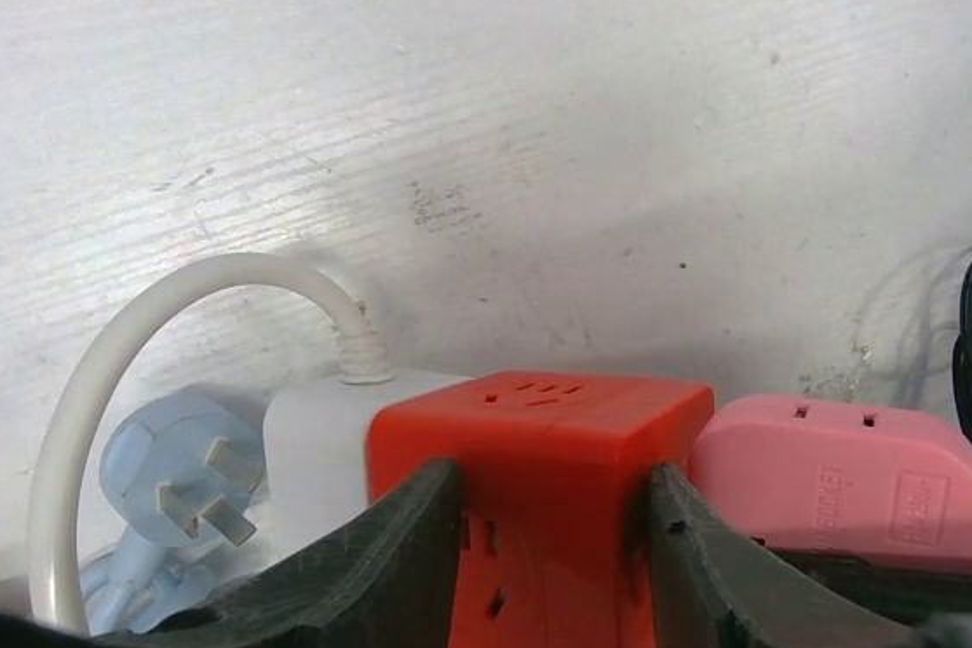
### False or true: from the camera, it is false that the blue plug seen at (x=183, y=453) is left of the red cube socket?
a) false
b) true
a)

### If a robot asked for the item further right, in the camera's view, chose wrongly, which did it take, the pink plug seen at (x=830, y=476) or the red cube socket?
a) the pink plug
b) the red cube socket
b)

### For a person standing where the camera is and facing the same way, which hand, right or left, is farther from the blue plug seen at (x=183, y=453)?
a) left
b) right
b)

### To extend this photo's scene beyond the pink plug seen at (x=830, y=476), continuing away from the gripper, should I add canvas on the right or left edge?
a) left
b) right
b)

